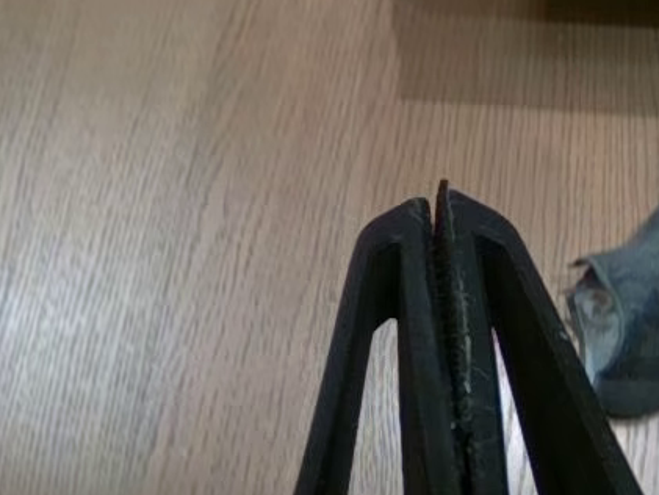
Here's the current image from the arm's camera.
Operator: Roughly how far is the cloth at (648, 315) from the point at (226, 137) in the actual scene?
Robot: The distance is about 0.368 meters.
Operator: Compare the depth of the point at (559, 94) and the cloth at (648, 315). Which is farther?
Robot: I'd go with the point at (559, 94).
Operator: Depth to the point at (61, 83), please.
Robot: Approximately 0.873 meters.
